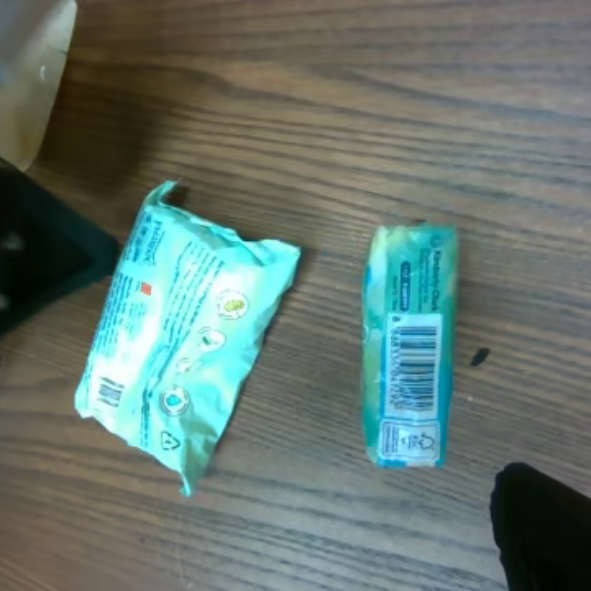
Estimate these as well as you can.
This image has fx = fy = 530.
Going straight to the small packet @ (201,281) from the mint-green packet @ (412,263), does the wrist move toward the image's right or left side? left
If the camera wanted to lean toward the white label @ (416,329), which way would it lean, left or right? right
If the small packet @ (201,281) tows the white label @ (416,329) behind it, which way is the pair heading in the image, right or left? left
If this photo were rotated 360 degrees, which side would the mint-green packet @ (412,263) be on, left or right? right
